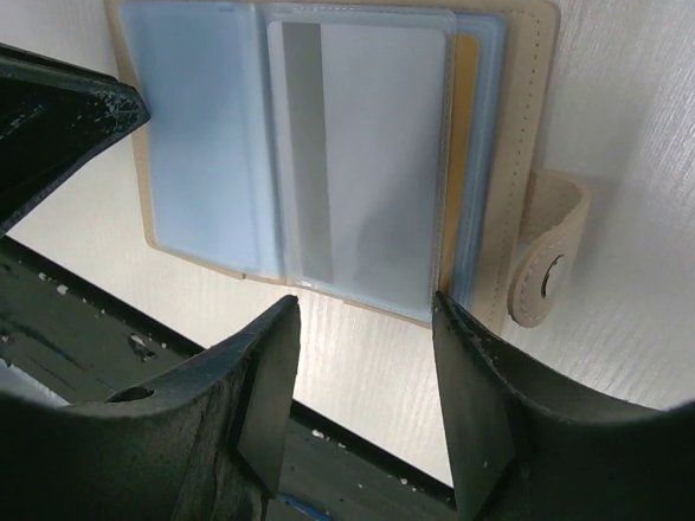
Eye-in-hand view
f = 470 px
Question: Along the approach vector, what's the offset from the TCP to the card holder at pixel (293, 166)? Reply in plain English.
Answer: Measured along the approach axis, the fingertips are short of the card holder at pixel (293, 166) by 41 millimetres.

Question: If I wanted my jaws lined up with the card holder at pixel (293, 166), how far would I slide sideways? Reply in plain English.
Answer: Centering the tool tip on the card holder at pixel (293, 166) calls for a sideways translation of 25 millimetres to the left.

